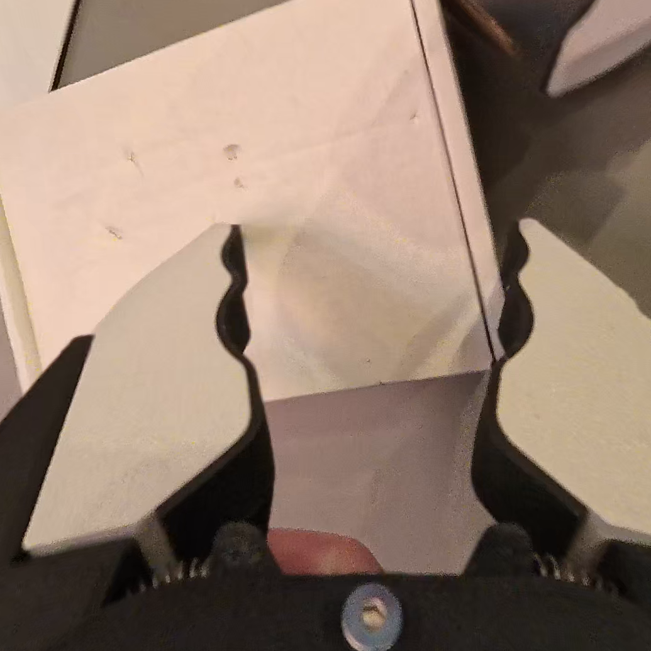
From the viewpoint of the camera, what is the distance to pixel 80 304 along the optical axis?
0.167 m

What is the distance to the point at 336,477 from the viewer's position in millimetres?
215

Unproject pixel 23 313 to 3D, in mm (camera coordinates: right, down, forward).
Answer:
(-96, -6, 175)

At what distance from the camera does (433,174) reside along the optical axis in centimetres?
12.2

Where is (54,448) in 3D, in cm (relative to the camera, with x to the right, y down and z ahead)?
(-3.6, 1.6, 7.6)

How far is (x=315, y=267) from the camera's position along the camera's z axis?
139mm

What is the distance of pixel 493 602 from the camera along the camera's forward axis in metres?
0.052

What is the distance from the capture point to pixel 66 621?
5.9cm

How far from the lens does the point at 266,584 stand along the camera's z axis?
5.6cm

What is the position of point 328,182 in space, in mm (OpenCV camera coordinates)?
(2, -39, 132)

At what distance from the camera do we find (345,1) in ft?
0.392

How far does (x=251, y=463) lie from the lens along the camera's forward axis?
0.075 m
